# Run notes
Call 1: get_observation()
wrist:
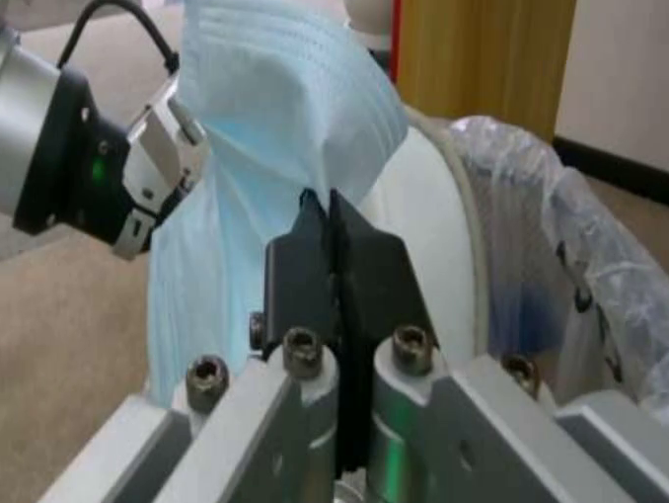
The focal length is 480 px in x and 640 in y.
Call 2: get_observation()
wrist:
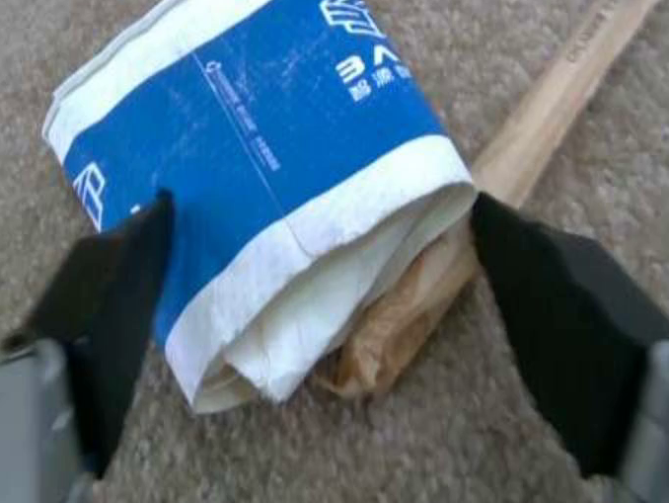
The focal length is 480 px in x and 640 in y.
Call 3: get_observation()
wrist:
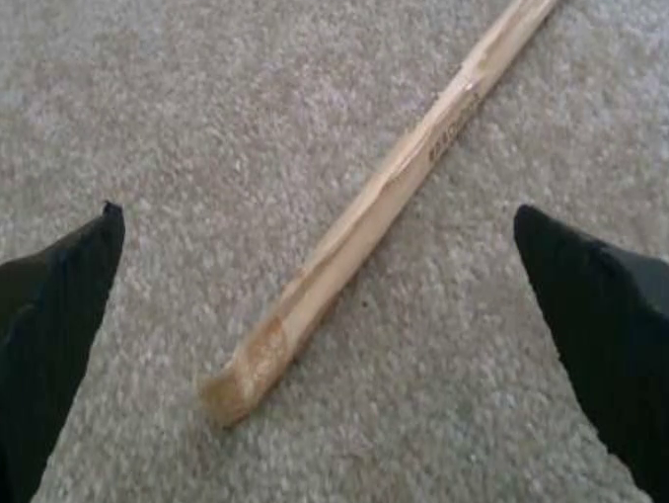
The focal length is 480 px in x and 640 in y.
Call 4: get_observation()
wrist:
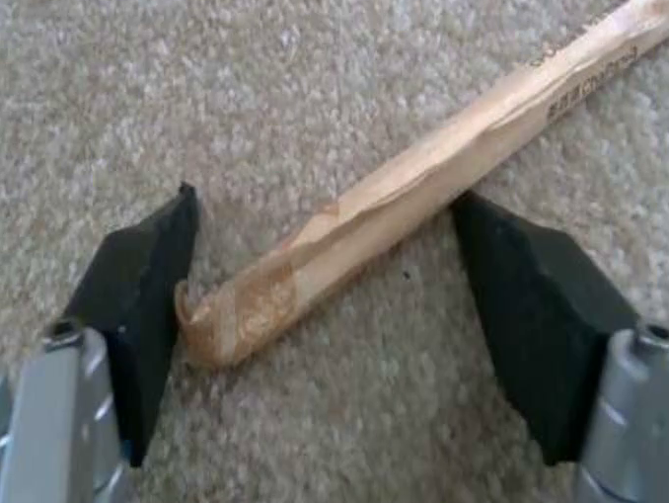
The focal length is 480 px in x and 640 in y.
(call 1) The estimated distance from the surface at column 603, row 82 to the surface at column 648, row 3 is 133 mm.
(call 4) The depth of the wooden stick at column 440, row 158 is 120 mm.
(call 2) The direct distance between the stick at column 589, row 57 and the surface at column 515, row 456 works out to 97 mm.
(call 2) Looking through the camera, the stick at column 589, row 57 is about 155 mm away.
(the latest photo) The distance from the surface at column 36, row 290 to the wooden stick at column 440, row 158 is 105 mm.
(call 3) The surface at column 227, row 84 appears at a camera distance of 235 mm.
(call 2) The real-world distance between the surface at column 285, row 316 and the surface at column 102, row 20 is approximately 189 mm.
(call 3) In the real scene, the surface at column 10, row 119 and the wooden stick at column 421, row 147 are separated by 212 mm, point to point.
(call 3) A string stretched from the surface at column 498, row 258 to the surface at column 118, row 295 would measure 139 mm.
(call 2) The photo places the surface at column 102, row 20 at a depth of 237 mm.
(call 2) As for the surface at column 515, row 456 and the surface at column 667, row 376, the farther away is the surface at column 515, row 456.
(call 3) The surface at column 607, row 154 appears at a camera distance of 193 mm.
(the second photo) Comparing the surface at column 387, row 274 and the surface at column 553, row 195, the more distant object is the surface at column 553, row 195.
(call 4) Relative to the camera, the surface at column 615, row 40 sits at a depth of 140 mm.
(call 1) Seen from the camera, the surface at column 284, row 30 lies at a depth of 148 mm.
